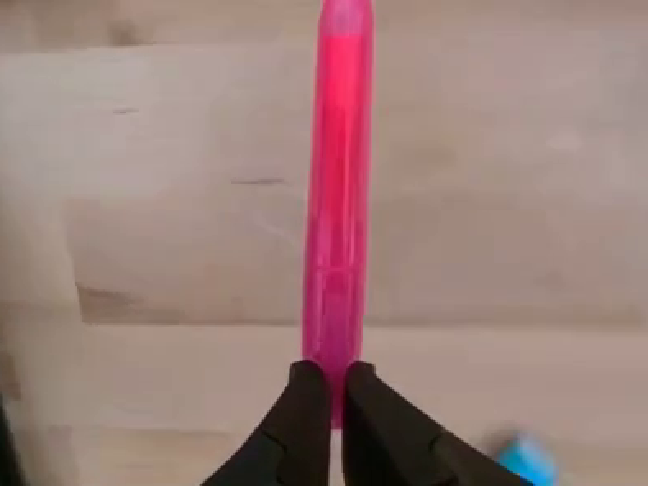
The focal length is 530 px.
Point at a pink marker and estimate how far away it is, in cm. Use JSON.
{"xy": [337, 227], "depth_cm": 10.2}
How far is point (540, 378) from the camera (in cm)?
18.8
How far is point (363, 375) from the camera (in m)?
0.100
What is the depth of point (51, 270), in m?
0.190
